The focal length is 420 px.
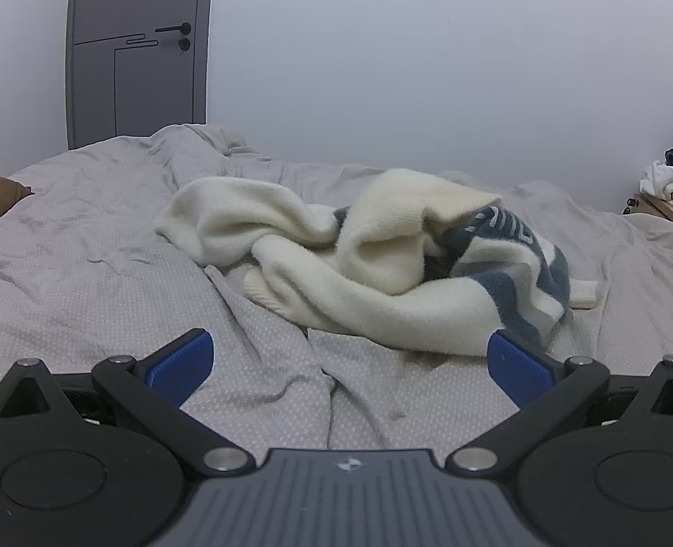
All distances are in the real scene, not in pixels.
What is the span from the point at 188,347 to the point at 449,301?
31.5 cm

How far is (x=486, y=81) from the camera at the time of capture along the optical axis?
1.19m

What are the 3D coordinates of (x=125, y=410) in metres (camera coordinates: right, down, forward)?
(-0.044, 0.029, 0.078)

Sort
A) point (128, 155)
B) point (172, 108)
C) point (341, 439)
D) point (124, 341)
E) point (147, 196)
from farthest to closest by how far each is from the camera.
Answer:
point (172, 108)
point (128, 155)
point (147, 196)
point (124, 341)
point (341, 439)

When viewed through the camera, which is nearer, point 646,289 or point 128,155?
point 646,289

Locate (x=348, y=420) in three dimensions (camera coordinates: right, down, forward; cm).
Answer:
(0.9, 11.9, 33.5)

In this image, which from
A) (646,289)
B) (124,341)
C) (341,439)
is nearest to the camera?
(341,439)

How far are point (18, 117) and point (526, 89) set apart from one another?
2.22m

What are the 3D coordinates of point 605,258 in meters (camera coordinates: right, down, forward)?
(0.432, -0.018, 0.592)

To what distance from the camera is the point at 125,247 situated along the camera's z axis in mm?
553

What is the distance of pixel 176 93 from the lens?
160.7 cm

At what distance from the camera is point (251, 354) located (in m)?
0.39

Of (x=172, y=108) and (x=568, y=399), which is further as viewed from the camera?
(x=172, y=108)

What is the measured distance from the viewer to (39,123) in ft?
5.63

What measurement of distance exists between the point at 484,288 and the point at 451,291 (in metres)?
0.03

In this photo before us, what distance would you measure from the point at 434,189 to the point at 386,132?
98.8 centimetres

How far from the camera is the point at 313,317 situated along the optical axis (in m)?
0.43

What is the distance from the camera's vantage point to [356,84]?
4.397 ft

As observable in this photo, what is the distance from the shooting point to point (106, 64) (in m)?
1.68

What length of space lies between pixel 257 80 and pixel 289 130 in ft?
0.77

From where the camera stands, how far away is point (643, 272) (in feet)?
1.86

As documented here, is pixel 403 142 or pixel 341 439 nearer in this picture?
pixel 341 439

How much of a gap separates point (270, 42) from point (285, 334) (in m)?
1.33
